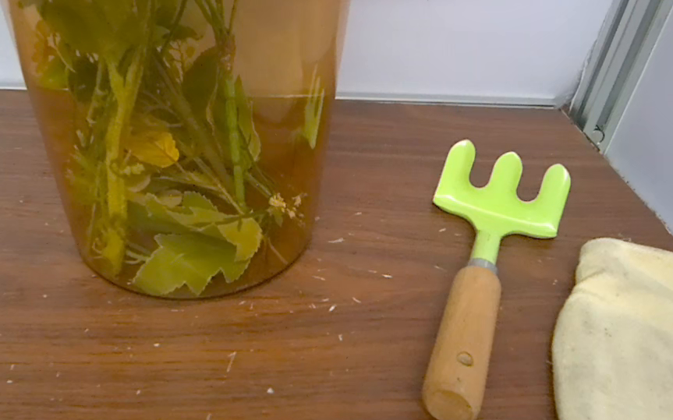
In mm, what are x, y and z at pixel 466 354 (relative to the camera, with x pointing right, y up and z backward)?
(52, -57, -230)

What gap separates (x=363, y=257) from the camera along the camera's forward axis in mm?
302

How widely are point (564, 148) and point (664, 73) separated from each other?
0.360 ft

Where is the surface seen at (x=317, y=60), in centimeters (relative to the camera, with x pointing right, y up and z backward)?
(-0.9, 5.9, -22.7)

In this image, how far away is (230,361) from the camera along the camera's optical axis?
0.759 feet

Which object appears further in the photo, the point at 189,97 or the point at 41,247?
the point at 41,247

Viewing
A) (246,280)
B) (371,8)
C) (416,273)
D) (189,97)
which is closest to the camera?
(189,97)

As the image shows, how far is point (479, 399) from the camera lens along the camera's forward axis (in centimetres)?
21.9

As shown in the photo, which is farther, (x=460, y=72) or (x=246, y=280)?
(x=460, y=72)

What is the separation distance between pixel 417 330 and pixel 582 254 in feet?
0.37

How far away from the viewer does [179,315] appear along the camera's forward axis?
0.811ft

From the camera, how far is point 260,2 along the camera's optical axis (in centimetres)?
19.1

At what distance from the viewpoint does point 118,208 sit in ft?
0.74

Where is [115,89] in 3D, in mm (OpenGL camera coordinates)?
(-87, 44, -194)

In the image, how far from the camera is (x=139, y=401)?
8.18 inches

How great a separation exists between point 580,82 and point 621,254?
0.819ft

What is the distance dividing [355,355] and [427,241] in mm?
101

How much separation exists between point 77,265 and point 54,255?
0.054 ft

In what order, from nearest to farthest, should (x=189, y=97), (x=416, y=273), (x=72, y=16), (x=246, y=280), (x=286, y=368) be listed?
(x=72, y=16) < (x=189, y=97) < (x=286, y=368) < (x=246, y=280) < (x=416, y=273)

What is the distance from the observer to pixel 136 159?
213 millimetres

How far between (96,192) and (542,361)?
0.22 m

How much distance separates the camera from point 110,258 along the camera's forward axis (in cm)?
24.5

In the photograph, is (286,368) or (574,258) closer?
(286,368)
